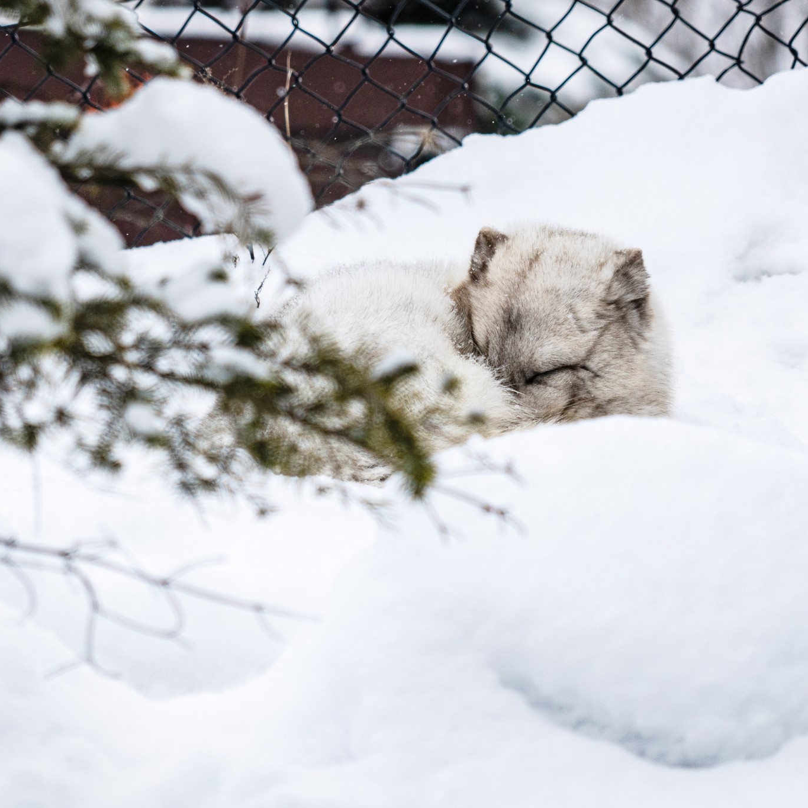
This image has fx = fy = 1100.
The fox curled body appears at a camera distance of 117.1 centimetres.
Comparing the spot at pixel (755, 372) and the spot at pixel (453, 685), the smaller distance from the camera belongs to the spot at pixel (453, 685).
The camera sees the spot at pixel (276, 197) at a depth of 62.6 centimetres.
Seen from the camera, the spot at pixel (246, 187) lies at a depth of 62.0 centimetres.
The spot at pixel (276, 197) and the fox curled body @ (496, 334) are 56.3 centimetres apart.
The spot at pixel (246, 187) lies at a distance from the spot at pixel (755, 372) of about 84.0 centimetres.
